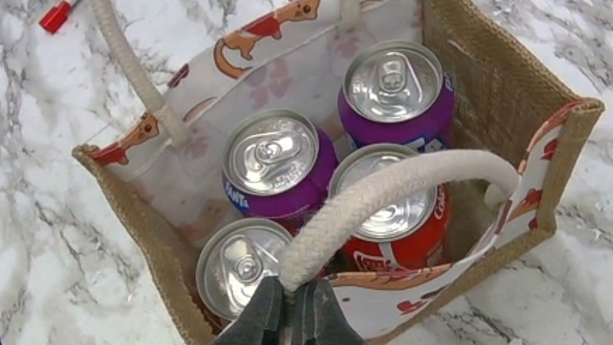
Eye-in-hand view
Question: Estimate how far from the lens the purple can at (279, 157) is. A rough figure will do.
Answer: 296mm.

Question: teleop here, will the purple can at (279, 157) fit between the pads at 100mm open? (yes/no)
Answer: Yes.

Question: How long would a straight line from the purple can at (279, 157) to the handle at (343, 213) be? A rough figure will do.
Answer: 166mm.

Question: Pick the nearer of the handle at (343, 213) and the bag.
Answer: The handle.

